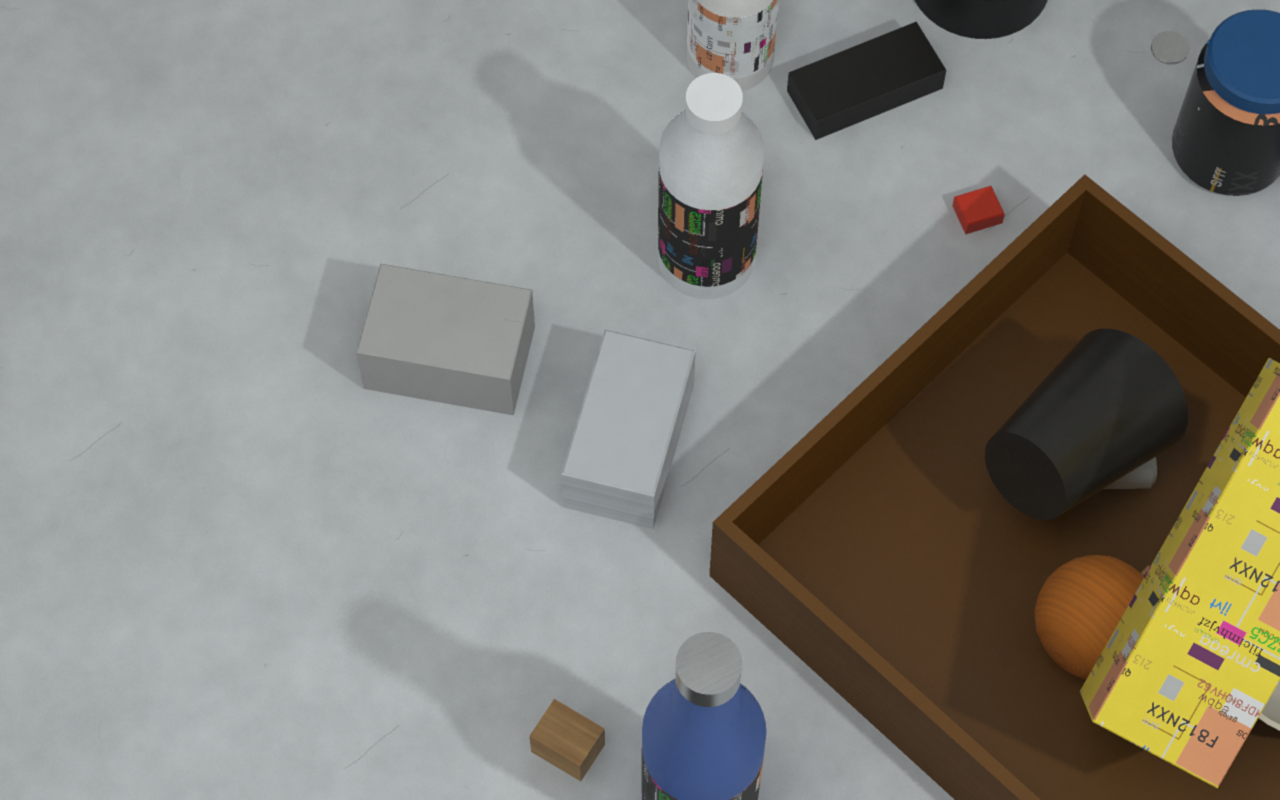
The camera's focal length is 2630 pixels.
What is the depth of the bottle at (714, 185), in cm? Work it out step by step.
Real size ≈ 5.6 cm
Edge pixels: (659, 184), (761, 187)
Size in the image = √((761 - 659)² + (187 - 184)²) = 102 px
Distance from the camera = focal length · real size / size in the image = 2630 · 5.6 / 102 = 144.4 cm
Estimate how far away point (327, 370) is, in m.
1.506
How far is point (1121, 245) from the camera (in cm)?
148.5
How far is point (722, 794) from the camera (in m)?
1.263
